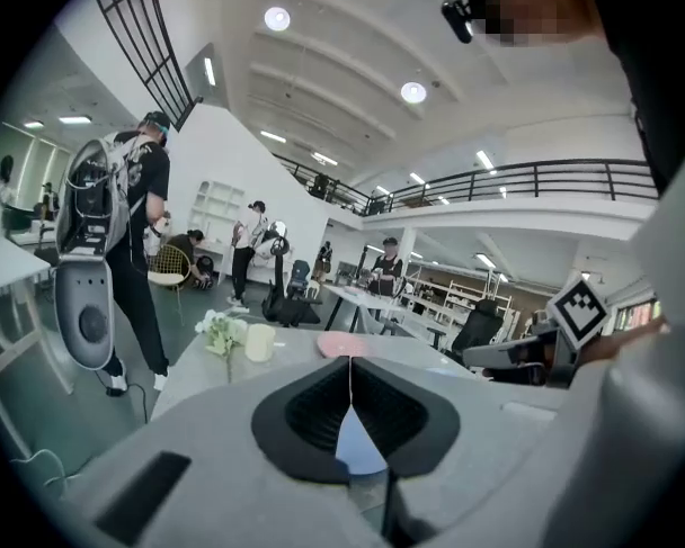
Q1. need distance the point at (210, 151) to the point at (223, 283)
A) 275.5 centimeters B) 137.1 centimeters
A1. A) 275.5 centimeters

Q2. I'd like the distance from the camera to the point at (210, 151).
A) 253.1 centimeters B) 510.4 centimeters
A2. A) 253.1 centimeters

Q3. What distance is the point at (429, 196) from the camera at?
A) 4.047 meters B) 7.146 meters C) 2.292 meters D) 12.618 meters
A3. A) 4.047 meters

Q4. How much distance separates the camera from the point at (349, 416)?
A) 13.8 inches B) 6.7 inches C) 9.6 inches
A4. A) 13.8 inches

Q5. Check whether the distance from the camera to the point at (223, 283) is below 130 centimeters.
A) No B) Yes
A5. A) No

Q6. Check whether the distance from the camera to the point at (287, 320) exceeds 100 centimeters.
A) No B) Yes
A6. B) Yes

